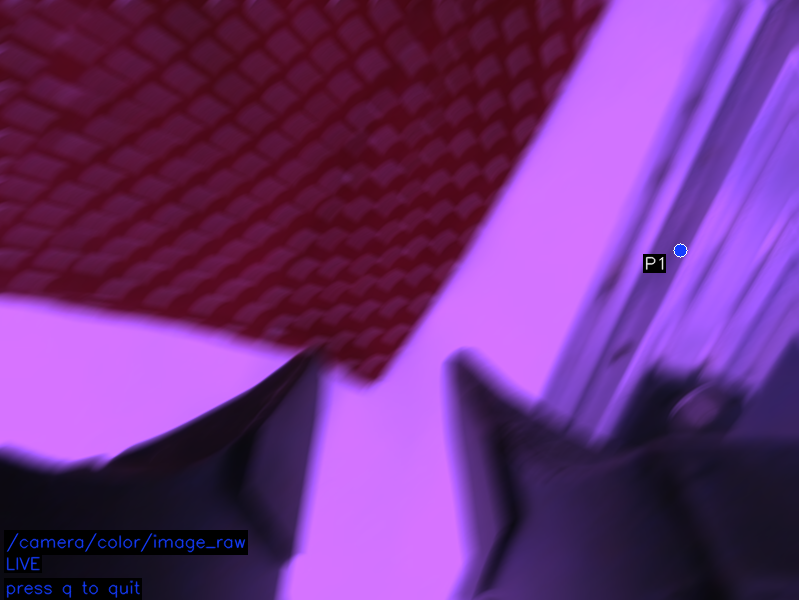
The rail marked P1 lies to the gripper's right.
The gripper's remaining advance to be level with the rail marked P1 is 9.4 centimetres.
